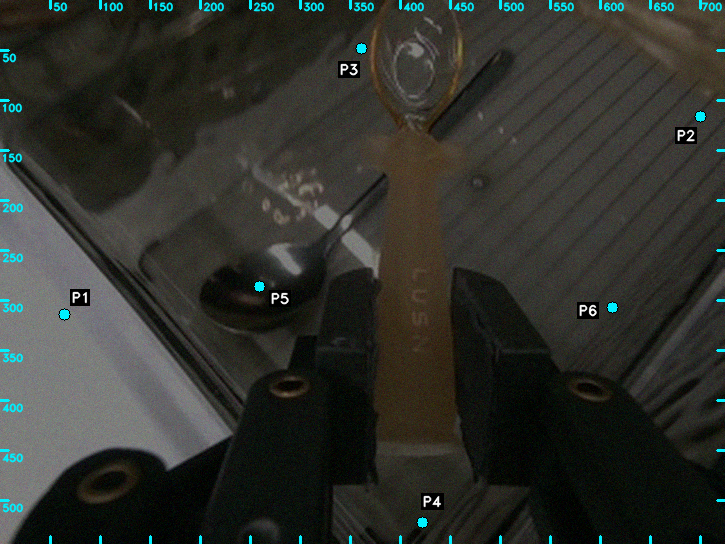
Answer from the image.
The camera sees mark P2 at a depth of 223 mm.
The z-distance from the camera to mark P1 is 192 mm.
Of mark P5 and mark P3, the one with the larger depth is mark P3.
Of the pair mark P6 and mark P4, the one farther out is mark P6.
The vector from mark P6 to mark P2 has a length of 109 mm.
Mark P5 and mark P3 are 131 mm apart.
